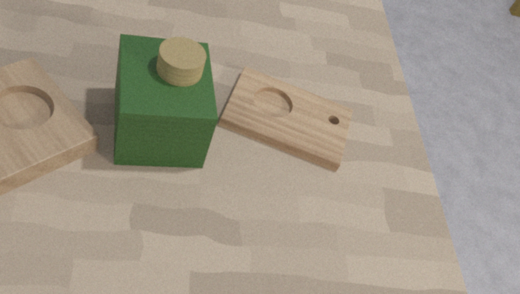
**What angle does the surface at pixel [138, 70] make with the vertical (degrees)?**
90°

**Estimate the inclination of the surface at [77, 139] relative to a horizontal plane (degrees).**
1°

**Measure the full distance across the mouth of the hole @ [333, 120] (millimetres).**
8 mm

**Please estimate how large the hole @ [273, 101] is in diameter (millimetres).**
28 mm

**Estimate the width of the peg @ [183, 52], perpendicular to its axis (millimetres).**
27 mm

